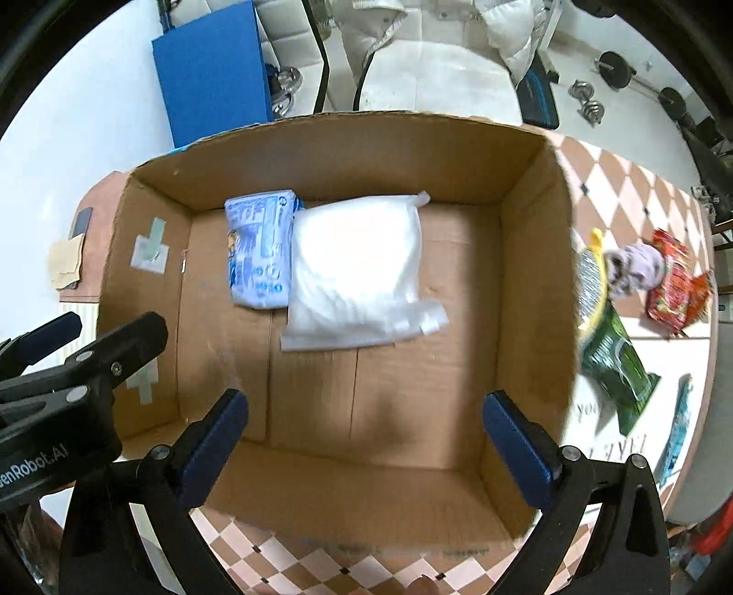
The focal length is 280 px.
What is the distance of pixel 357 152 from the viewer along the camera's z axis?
172 millimetres

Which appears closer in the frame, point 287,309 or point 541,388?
point 541,388

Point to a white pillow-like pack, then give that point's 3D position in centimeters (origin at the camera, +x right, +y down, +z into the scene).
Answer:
(358, 270), at (-0.3, -2.5, 18.2)

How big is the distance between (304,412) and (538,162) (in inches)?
10.59

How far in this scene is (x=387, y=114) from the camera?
0.134 metres

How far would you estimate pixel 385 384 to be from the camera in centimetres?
22.9

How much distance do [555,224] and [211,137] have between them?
22.9 cm

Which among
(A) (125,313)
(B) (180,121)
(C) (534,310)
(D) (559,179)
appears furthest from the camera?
(B) (180,121)

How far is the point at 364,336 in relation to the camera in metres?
0.196

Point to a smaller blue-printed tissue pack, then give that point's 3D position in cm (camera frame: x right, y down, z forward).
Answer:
[258,249], at (-8.1, -4.6, 20.7)

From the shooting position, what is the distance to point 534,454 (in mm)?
63

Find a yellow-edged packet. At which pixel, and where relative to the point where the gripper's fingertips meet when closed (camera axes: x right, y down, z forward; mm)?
(591,279), offset (197, -62, 54)

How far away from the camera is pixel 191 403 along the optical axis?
0.254 m

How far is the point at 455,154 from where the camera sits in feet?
0.525

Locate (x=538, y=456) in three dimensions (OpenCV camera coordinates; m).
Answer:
(0.051, 0.043, 0.061)

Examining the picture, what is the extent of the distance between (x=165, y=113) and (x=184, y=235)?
2.085ft

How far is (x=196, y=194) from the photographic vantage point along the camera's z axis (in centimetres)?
22.1

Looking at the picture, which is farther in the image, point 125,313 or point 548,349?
point 125,313

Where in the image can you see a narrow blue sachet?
[677,425]

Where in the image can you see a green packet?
[614, 357]

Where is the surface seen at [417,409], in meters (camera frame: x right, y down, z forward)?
(0.046, 0.085, 0.224)

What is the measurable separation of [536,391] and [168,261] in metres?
0.336

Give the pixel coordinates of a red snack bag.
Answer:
[674,284]
